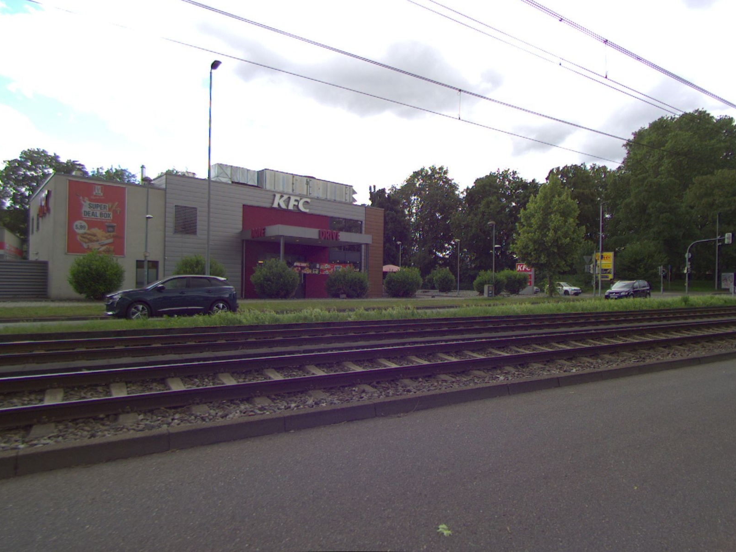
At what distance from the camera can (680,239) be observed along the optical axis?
60.8 m

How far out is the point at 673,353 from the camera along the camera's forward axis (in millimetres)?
8374

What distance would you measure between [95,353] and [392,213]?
54.8 meters

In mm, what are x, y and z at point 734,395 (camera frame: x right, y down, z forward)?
(4771, 1503, 6042)

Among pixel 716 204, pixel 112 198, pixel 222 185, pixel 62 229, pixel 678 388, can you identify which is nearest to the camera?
pixel 678 388

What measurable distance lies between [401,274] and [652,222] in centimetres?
4571

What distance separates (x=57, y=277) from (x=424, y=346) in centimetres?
2474

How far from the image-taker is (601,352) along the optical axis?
8332 millimetres

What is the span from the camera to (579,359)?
7.73 m

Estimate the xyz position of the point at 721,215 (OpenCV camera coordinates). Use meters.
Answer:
(48.40, -8.05, 63.68)

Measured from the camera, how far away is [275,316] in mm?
11818

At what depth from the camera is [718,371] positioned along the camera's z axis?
7.47 meters

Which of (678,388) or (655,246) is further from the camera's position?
(655,246)

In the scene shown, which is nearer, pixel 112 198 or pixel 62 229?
pixel 62 229

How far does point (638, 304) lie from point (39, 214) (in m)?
34.4

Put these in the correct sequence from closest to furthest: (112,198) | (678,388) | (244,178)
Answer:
1. (678,388)
2. (112,198)
3. (244,178)

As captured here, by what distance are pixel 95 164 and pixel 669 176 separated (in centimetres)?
8445

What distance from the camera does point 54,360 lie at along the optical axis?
678cm

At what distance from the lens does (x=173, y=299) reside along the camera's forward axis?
15.4 meters

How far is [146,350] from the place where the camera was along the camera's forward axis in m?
7.65

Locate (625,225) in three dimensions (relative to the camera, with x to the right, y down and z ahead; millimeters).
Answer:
(35901, -6842, 64423)

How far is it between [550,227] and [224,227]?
80.6 ft

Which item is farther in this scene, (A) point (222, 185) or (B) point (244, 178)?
(B) point (244, 178)
